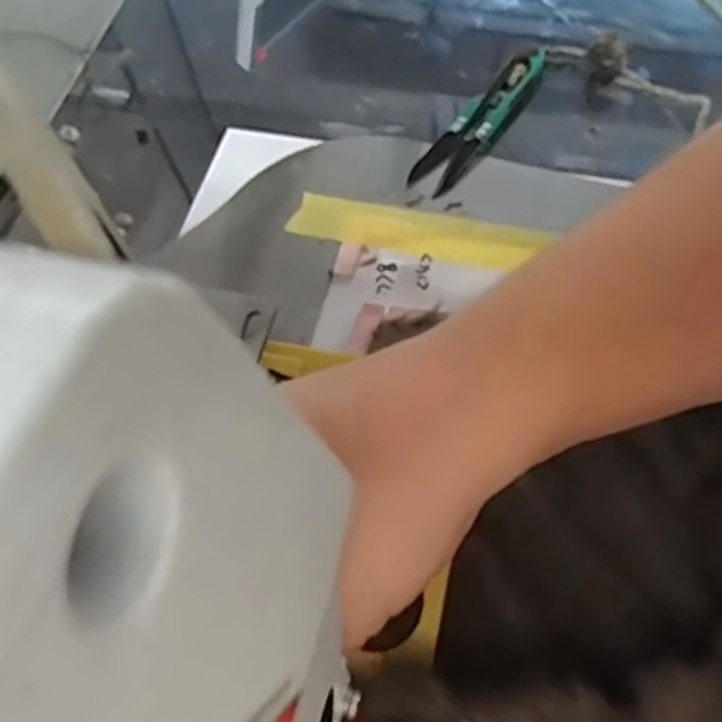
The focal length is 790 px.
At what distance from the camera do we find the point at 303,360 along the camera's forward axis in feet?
1.08

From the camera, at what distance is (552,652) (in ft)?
0.83

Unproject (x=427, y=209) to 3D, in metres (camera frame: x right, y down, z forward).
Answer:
(0.032, -0.073, 0.372)

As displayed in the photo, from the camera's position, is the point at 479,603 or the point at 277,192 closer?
the point at 479,603

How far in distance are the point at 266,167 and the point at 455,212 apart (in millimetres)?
101

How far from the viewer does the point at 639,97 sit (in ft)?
1.28

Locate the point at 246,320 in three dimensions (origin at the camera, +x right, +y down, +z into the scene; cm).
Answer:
(-4.8, -1.8, 33.4)

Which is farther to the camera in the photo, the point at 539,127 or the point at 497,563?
the point at 539,127

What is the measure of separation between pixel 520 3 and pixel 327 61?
0.387ft

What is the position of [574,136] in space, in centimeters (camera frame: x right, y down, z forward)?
(10.9, -11.5, 38.8)

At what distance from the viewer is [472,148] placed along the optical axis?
0.39 meters

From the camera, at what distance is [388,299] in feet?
1.16

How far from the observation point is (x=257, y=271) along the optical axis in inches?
14.30

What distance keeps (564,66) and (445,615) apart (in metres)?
0.29

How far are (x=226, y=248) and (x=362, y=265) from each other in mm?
64

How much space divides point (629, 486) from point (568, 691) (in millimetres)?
88

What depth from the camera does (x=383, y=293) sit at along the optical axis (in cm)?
35.6

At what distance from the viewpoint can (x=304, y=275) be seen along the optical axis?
0.36 metres

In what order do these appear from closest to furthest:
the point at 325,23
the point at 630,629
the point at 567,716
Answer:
the point at 567,716
the point at 630,629
the point at 325,23

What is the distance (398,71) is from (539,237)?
0.16 meters

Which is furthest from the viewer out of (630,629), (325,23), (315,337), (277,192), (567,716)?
(325,23)

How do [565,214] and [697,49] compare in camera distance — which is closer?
[565,214]

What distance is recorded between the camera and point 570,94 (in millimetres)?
402
